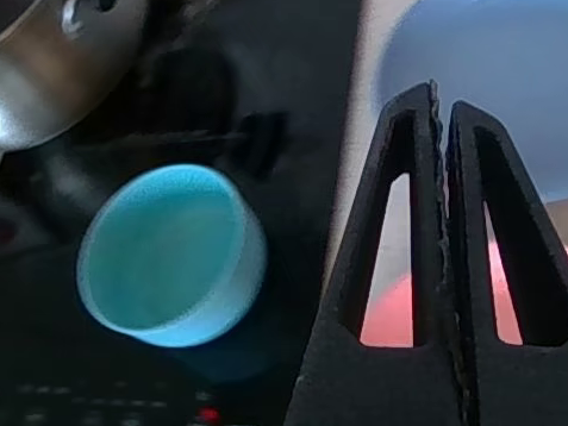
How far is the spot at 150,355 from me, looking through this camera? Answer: 52.3 cm
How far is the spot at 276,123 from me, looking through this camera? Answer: 57.0 cm
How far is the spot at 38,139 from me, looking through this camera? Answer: 64.1 cm
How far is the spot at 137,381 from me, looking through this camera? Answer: 51.8 cm
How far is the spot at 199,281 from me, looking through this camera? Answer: 52.6 cm
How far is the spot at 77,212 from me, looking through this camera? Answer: 60.8 cm
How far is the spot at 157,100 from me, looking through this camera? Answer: 63.0 cm
